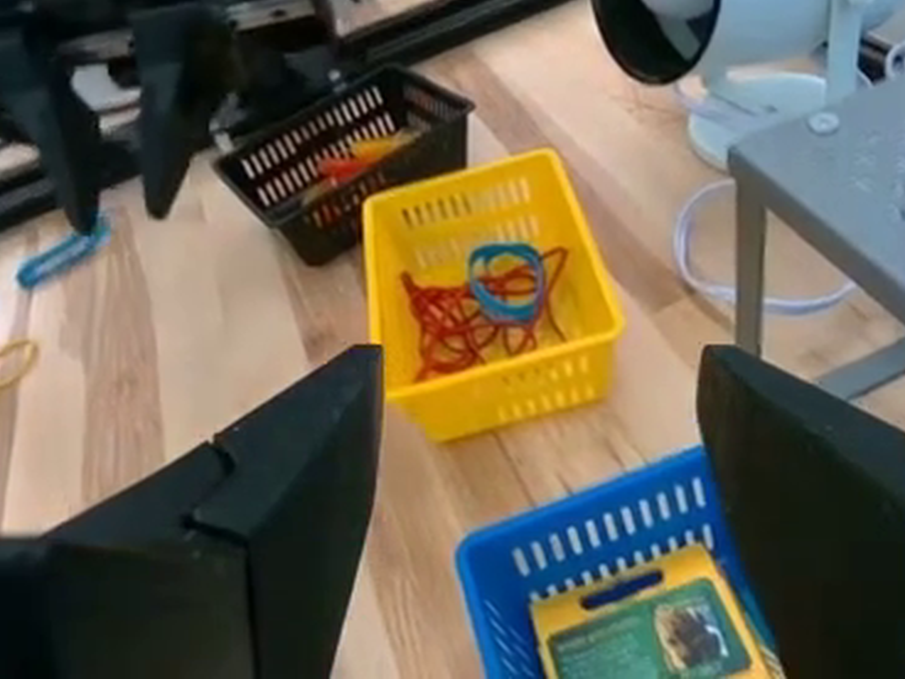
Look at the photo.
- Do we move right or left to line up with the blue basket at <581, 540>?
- Should be right.
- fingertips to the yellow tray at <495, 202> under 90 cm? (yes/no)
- yes
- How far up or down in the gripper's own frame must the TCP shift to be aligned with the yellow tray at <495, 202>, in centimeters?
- You'd move 9.0 cm down.
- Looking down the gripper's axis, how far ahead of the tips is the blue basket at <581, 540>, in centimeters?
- Roughly 14.0 cm.
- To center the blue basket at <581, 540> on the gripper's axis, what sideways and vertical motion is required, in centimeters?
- It's 3.2 cm right and 15.2 cm down.
